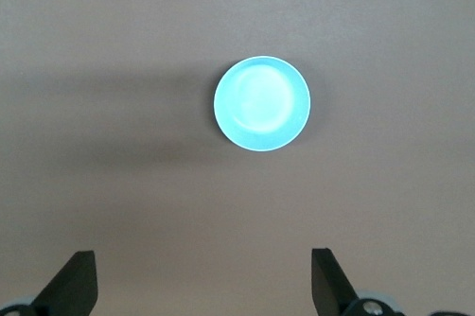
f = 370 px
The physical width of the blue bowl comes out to 12.4 cm.
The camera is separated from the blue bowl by 49.1 cm.
